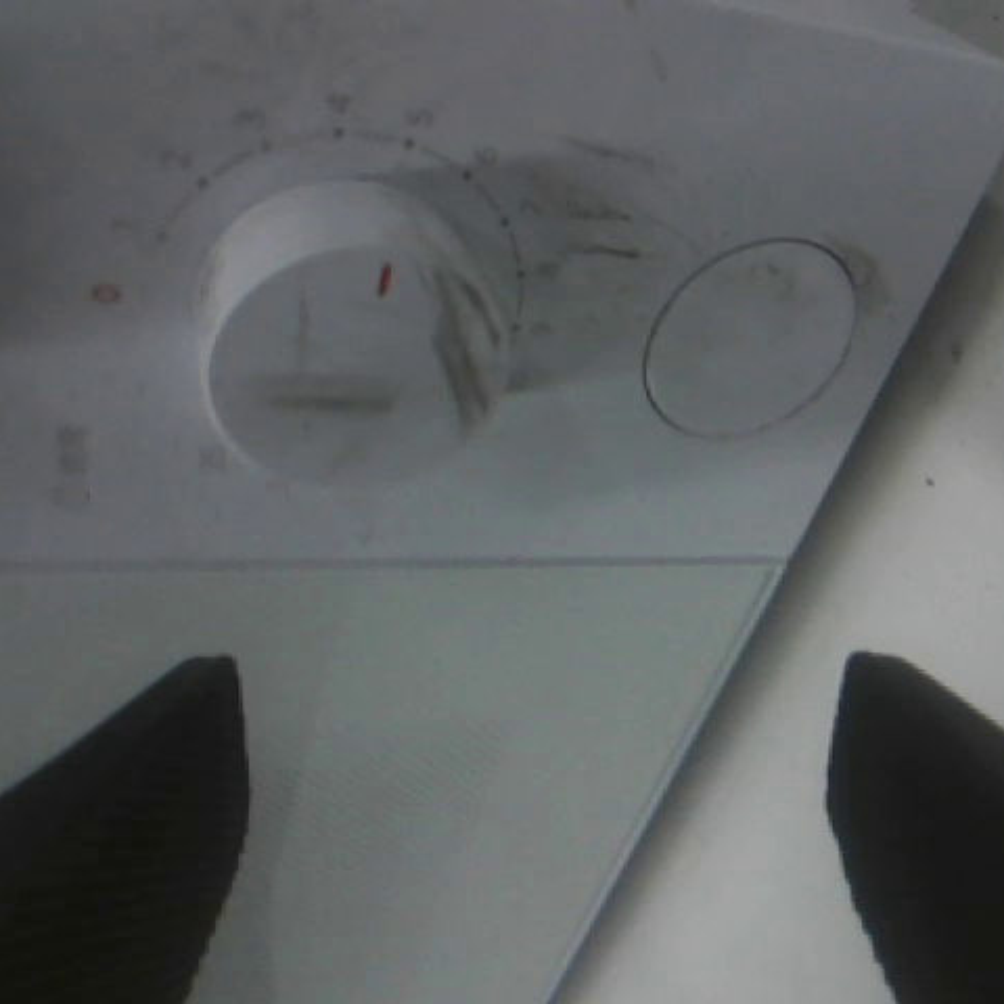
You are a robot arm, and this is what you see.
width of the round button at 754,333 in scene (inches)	1.4
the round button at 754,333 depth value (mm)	158
